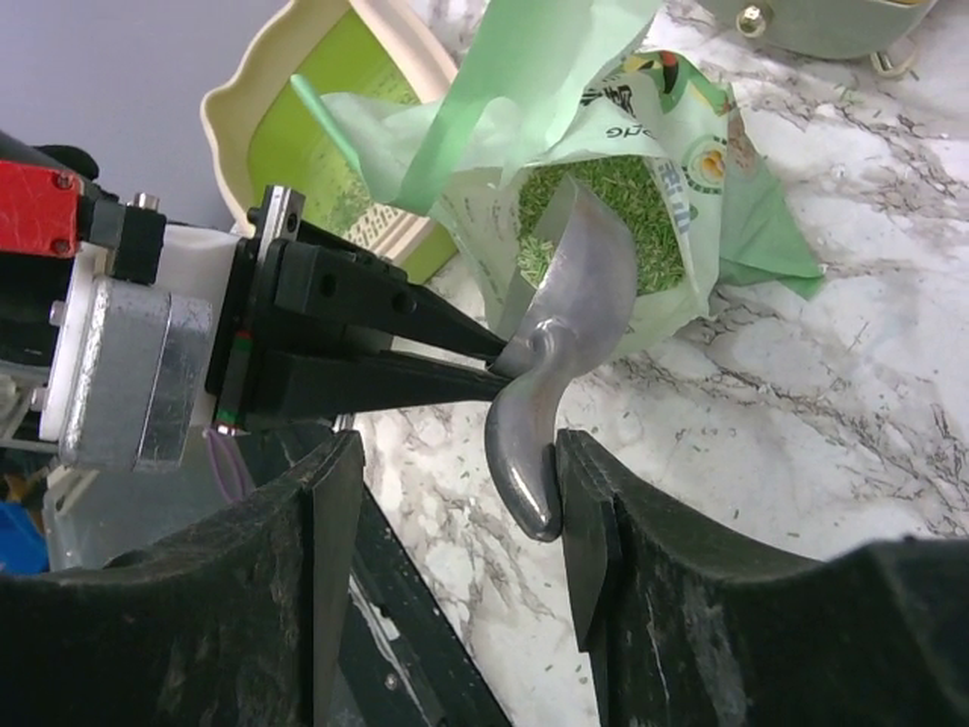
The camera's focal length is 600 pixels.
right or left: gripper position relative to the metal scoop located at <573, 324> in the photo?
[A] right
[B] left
B
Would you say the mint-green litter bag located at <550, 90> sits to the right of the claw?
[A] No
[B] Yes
B
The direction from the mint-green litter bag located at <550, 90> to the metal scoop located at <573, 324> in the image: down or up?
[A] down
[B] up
A
